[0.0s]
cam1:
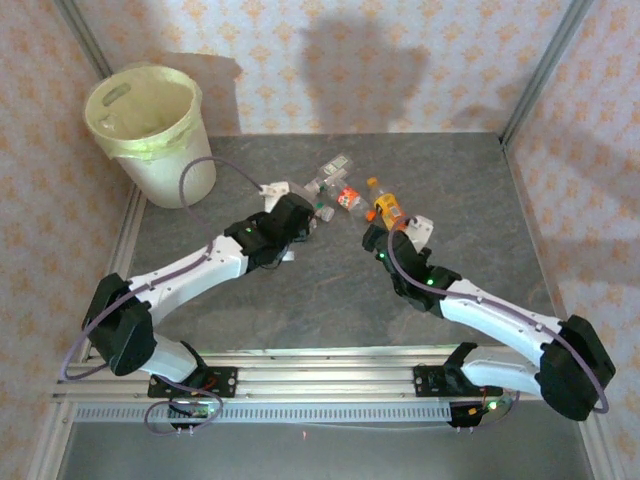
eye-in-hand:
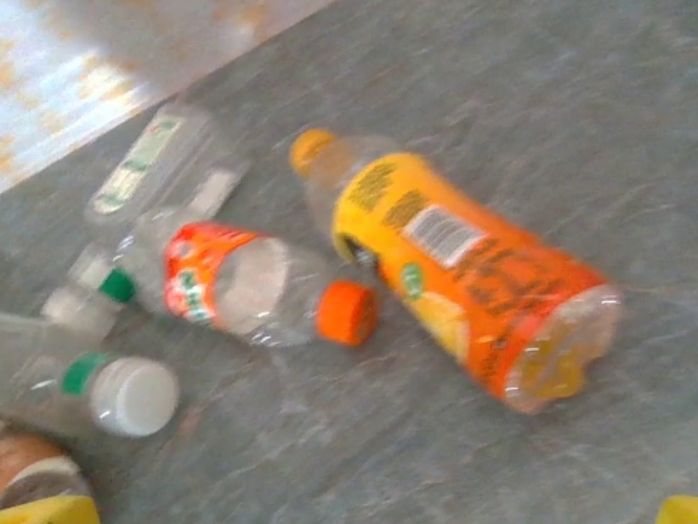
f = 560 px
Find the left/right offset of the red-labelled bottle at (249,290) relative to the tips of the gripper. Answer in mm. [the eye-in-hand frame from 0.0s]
64 left
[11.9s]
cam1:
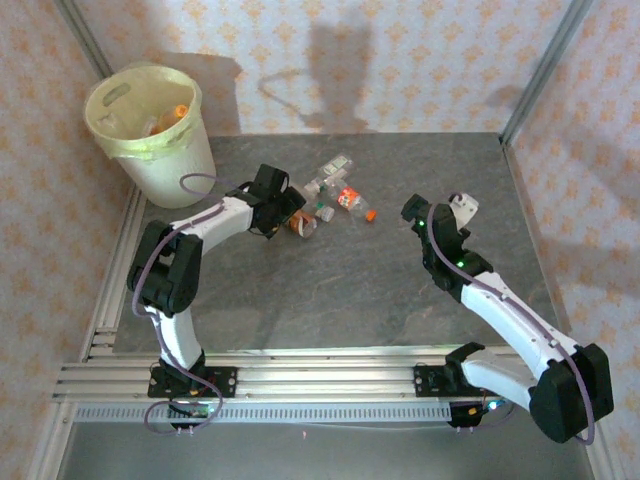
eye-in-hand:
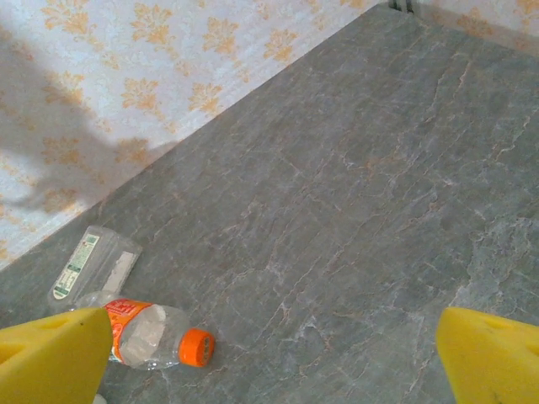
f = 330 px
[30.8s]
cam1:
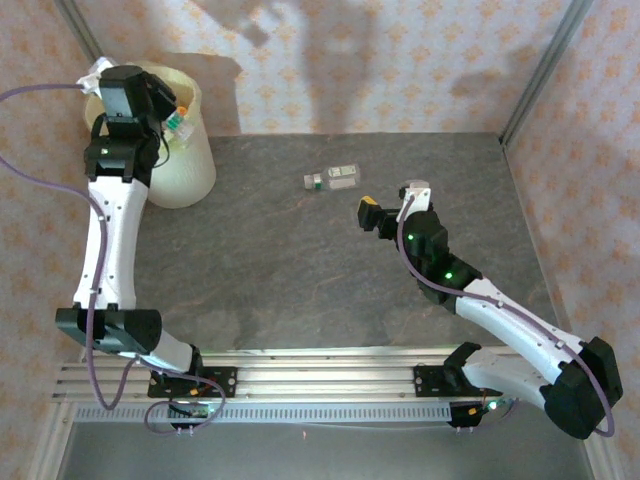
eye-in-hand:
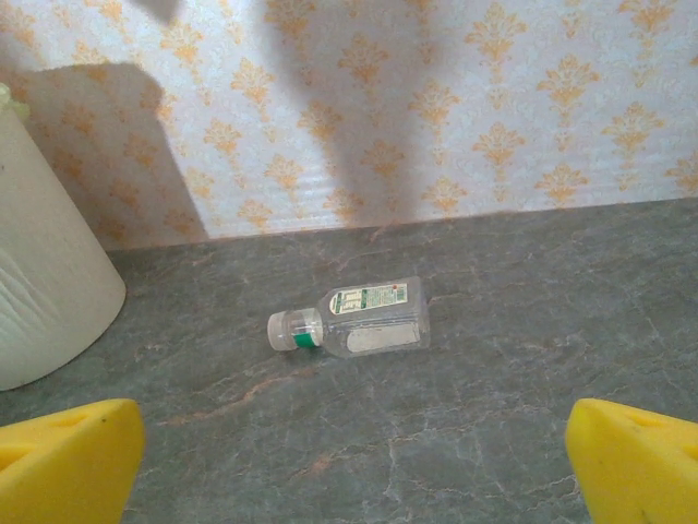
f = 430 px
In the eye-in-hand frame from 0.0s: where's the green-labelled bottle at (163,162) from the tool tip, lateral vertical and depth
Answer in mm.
133 left, 6 up, 285 forward
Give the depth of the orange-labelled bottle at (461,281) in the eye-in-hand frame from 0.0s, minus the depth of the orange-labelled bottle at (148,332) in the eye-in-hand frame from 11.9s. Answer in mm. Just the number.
-86
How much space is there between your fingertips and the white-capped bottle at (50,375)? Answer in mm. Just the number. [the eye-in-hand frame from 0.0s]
273
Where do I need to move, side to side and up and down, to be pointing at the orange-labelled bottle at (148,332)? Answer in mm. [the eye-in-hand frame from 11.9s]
114 left, 168 down
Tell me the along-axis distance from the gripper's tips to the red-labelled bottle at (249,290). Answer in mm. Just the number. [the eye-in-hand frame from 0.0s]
188
